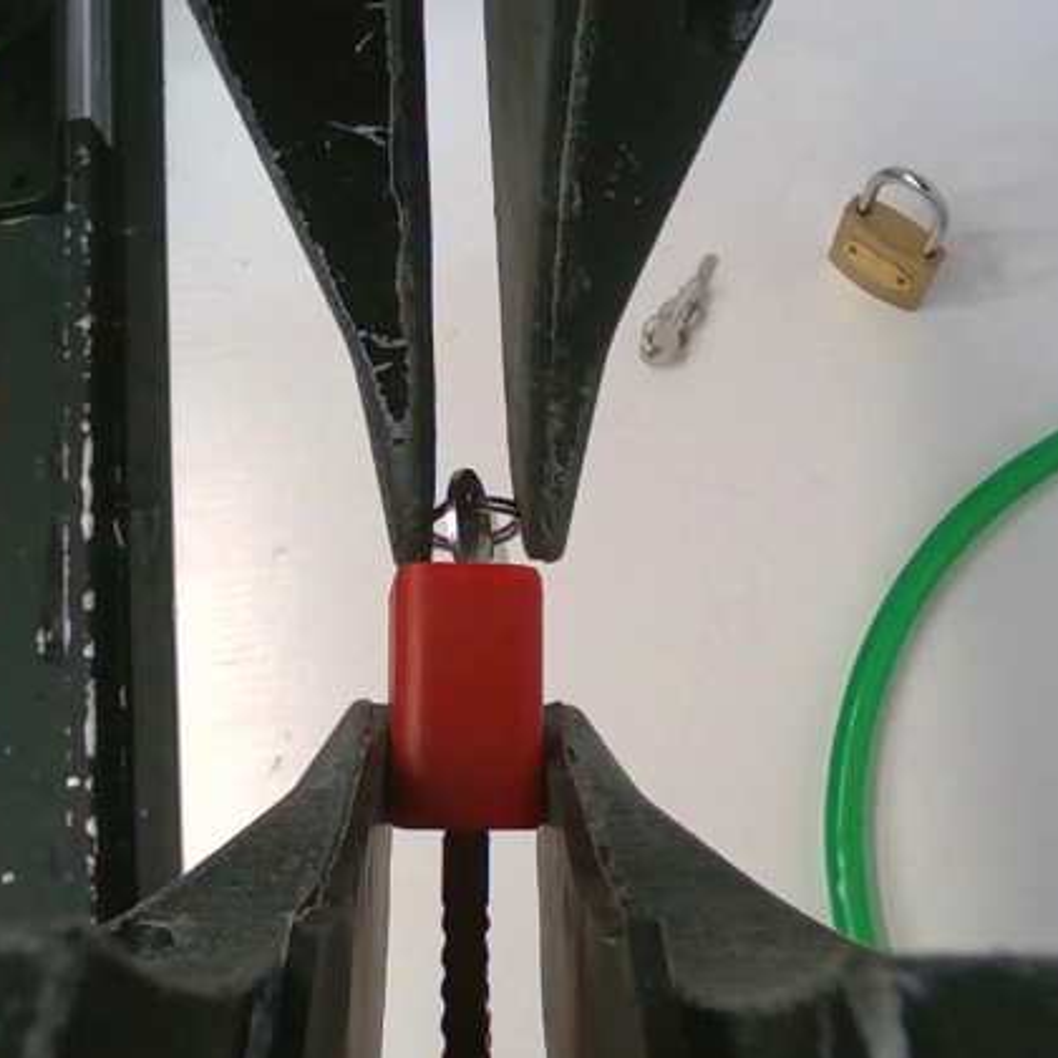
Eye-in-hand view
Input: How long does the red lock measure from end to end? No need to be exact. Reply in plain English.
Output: I'd guess 3 cm.
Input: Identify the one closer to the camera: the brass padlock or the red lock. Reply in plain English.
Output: The red lock is nearer the lens.
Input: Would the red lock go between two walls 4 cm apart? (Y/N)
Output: Y
